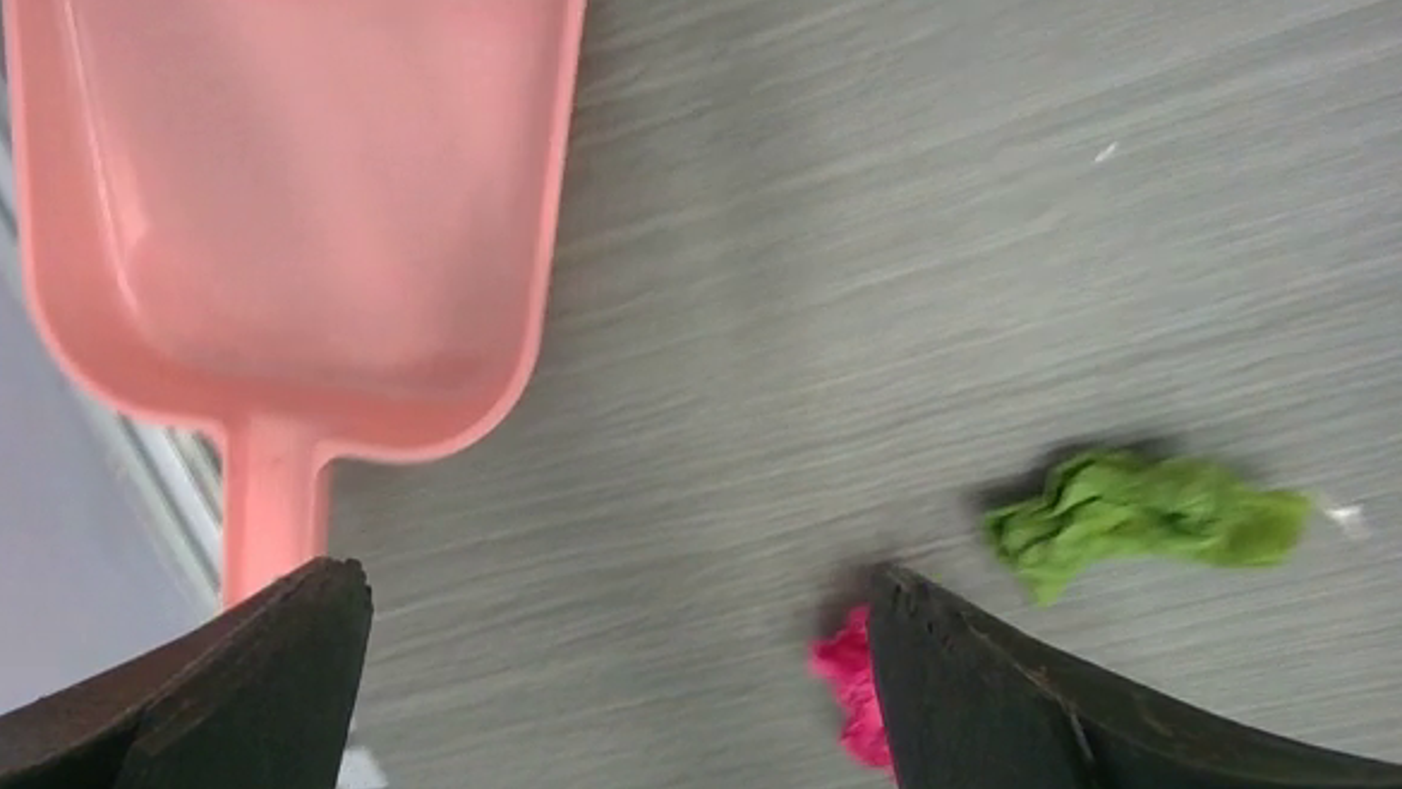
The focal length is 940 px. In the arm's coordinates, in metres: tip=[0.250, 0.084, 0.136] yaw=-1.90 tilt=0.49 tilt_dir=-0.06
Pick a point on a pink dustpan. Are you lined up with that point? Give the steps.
Pink dustpan: pixel (300, 195)
Going straight down, the gripper lands at: (682, 354)
Error right in the picture ~ -0.105 m
Error up in the picture ~ 0.041 m
Picture right, in the arm's axes = (cos(yaw), sin(yaw)) = (cos(-1.90), sin(-1.90)) = (-0.323, -0.946)
Picture up, in the arm's axes = (-sin(yaw), cos(yaw)) = (0.946, -0.323)
Move = error right * picture right + error up * picture up = -0.105 * (-0.323, -0.946) + 0.041 * (0.946, -0.323) = (0.073, 0.086) m
New position = tip + move = (0.250, 0.084) + (0.073, 0.086) = (0.323, 0.170) m
Distance to move = sqrt(0.073**2 + 0.086**2) = 0.113 m
Lined up (within 0.02 m)? 0.113 >= 0.02, so no
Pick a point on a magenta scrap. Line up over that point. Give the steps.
Magenta scrap: pixel (844, 687)
Going straight down, the gripper lands at: (682, 354)
Error right in the picture ~ 0.053 m
Error up in the picture ~ -0.095 m
Picture right, in the arm's axes = (cos(yaw), sin(yaw)) = (cos(-1.90), sin(-1.90)) = (-0.323, -0.946)
Picture up, in the arm's axes = (-sin(yaw), cos(yaw)) = (0.946, -0.323)
Move = error right * picture right + error up * picture up = 0.053 * (-0.323, -0.946) + (-0.095) * (0.946, -0.323) = (-0.107, -0.019) m
New position = tip + move = (0.250, 0.084) + (-0.107, -0.019) = (0.143, 0.065) m
Distance to move = sqrt((-0.107)**2 + (-0.019)**2) = 0.109 m
Already lined up (within 0.02 m)? 0.109 >= 0.02, so no
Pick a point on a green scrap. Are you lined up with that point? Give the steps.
Green scrap: pixel (1139, 512)
Going straight down, the gripper lands at: (682, 354)
Error right in the picture ~ 0.123 m
Error up in the picture ~ -0.032 m
Picture right, in the arm's axes = (cos(yaw), sin(yaw)) = (cos(-1.90), sin(-1.90)) = (-0.323, -0.946)
Picture up, in the arm's axes = (-sin(yaw), cos(yaw)) = (0.946, -0.323)
Move = error right * picture right + error up * picture up = 0.123 * (-0.323, -0.946) + (-0.032) * (0.946, -0.323) = (-0.070, -0.106) m
New position = tip + move = (0.250, 0.084) + (-0.070, -0.106) = (0.180, -0.022) m
Distance to move = sqrt((-0.070)**2 + (-0.106)**2) = 0.127 m
Lined up (within 0.02 m)? 0.127 >= 0.02, so no
